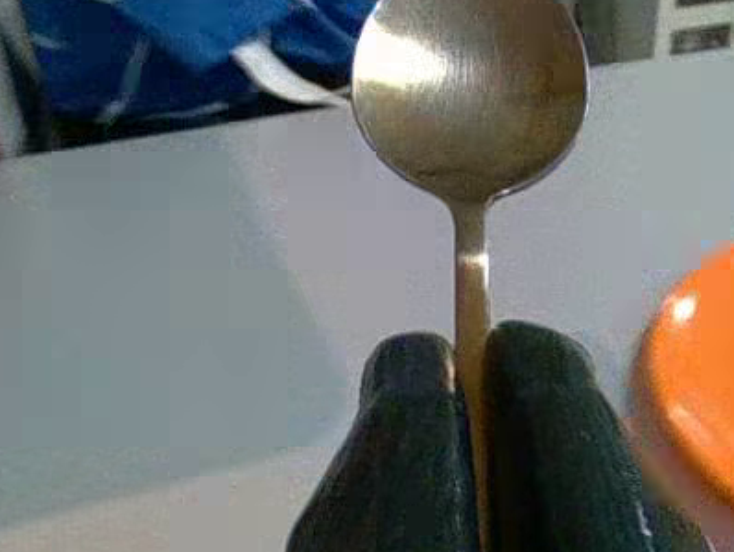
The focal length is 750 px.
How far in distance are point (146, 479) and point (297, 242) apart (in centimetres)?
20.1

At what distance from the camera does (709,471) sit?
25.1 centimetres

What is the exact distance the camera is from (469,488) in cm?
6.4

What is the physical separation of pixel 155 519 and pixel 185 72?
0.543 meters

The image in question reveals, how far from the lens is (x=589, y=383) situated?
7.9 cm

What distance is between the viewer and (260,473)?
0.283 meters

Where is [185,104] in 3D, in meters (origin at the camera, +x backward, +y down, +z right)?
(-0.744, -0.165, -0.174)

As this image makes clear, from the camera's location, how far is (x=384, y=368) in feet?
0.292

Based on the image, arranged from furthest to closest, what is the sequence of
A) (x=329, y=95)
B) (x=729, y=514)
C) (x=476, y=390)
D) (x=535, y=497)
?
(x=329, y=95), (x=729, y=514), (x=476, y=390), (x=535, y=497)

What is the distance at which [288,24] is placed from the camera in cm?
77.3

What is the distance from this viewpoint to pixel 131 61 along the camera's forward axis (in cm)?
71.9

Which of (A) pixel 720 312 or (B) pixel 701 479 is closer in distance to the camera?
(B) pixel 701 479

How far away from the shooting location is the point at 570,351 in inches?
3.46

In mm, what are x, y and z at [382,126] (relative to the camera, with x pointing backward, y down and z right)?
(-126, -25, 3)

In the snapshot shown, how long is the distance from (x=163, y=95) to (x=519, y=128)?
667 mm

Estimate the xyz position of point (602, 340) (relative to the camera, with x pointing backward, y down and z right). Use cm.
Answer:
(-34.0, 3.0, 10.8)

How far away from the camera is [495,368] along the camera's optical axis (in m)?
0.087

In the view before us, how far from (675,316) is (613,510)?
29.8 centimetres

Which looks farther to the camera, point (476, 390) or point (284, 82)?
point (284, 82)

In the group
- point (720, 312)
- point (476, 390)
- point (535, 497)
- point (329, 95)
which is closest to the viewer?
point (535, 497)

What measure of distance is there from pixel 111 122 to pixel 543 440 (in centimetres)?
73.6

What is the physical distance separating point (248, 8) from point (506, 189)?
2.230 feet

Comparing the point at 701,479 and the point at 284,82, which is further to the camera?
the point at 284,82
